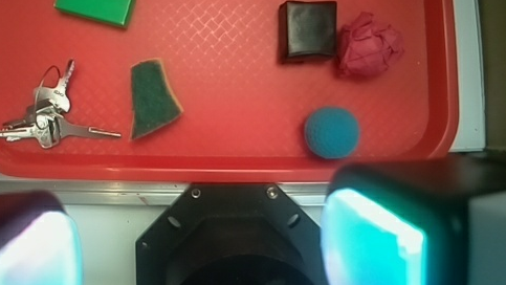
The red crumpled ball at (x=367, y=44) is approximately 1.9 in in width.
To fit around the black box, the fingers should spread 1.9 in.
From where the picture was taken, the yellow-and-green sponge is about 10.5 in away.
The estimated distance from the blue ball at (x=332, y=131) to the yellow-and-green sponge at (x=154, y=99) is 5.8 in.
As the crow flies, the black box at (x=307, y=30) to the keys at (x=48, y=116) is 9.0 in.
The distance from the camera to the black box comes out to 11.3 in.
